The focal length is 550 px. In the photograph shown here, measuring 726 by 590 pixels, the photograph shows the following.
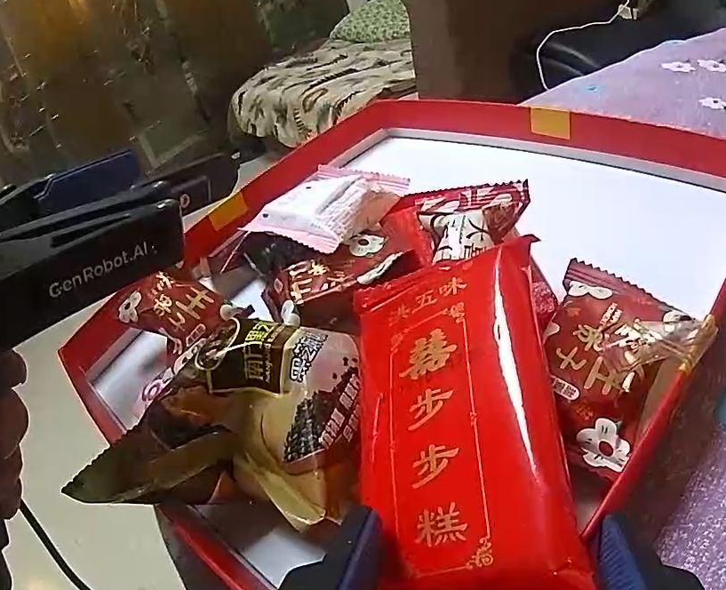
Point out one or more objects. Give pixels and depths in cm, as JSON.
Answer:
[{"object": "brown-gold packet", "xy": [285, 407], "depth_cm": 15.2}, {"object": "long red packet", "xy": [472, 425], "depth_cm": 11.6}, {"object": "red tray", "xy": [650, 131], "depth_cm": 23.7}]

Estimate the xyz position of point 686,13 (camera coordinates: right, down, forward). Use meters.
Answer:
(0.858, -0.863, 1.232)

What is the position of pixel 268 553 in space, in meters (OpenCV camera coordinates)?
(-0.033, 0.080, 0.160)

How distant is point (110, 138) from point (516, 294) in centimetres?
295.5

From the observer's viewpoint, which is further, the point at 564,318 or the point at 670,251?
the point at 670,251

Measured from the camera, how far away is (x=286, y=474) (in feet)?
0.484

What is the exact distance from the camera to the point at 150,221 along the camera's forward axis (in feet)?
0.504

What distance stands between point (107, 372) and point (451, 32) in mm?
1218

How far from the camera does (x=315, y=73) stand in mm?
2188

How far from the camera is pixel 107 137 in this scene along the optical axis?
258.3cm

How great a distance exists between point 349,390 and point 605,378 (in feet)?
0.236

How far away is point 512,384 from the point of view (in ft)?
0.385

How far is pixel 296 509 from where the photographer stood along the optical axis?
0.464 feet

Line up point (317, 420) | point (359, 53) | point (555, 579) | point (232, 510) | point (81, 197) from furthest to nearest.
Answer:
point (359, 53) → point (81, 197) → point (232, 510) → point (317, 420) → point (555, 579)

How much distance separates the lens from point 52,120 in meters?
2.373

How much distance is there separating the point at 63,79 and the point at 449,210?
9.431ft

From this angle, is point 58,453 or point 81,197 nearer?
point 81,197

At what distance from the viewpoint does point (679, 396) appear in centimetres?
12.7
